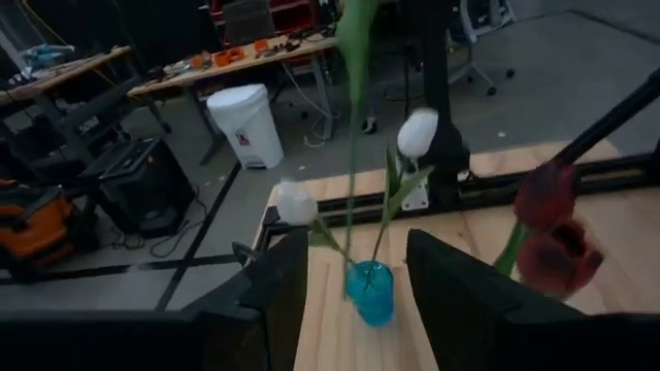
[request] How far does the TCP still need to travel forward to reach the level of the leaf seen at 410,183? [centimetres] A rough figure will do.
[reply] 25 cm
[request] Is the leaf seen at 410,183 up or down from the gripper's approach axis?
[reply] down
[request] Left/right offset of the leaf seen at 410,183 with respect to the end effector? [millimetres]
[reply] right: 74 mm
